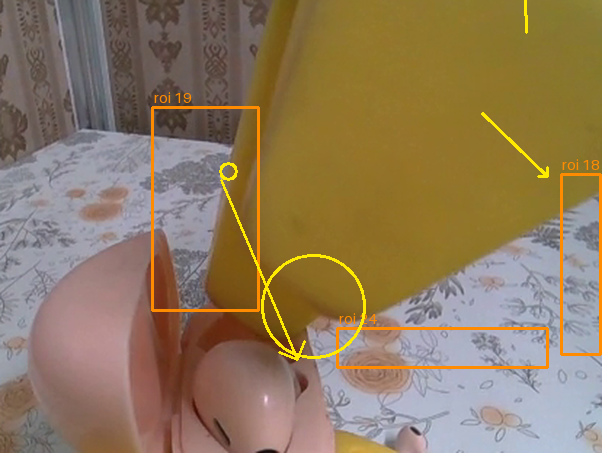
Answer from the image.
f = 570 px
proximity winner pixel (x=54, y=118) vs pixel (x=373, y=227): pixel (x=373, y=227)
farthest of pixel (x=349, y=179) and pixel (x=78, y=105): pixel (x=78, y=105)
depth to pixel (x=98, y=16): 725 mm
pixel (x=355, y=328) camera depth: 366 mm
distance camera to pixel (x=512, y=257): 456 mm
